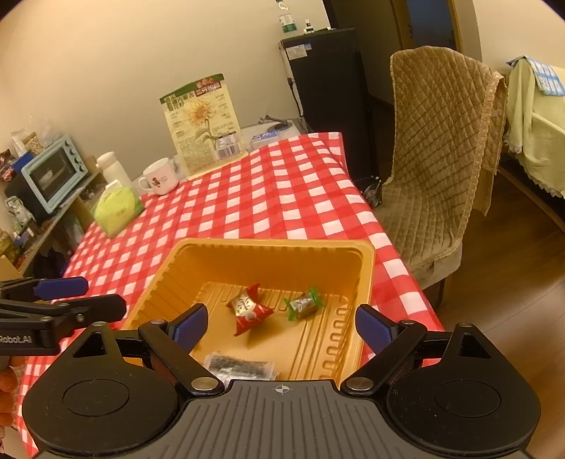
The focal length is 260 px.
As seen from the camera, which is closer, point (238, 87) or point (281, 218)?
point (281, 218)

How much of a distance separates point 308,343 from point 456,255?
70.6 cm

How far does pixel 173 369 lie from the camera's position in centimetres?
6.1

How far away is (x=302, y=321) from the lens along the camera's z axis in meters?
0.295

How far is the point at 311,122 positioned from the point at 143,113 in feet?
2.940

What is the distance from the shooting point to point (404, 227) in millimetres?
798

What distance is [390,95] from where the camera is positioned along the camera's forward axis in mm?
2532

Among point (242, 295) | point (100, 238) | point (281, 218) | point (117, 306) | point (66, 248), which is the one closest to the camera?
point (117, 306)

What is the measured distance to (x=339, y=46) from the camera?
0.796m

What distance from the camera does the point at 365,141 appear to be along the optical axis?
41.08 inches

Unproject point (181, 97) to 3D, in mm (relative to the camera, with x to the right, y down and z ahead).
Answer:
(-280, -408, 617)

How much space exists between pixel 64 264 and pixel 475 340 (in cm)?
159.5

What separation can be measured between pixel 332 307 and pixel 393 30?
282.9cm

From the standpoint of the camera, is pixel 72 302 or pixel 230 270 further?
pixel 230 270

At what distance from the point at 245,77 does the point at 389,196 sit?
2.919 ft

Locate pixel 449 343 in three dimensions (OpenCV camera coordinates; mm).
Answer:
(54, 32, 69)

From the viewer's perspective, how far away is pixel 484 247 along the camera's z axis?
1.082 metres

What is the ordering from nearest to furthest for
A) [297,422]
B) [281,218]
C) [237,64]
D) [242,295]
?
1. [297,422]
2. [242,295]
3. [281,218]
4. [237,64]

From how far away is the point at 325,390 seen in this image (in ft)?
0.182

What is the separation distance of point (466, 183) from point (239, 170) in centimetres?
61.2

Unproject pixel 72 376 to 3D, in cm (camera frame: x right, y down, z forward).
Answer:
(-5.5, 3.5, 4.6)

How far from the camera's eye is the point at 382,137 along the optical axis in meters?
2.241

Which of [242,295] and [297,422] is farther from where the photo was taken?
[242,295]
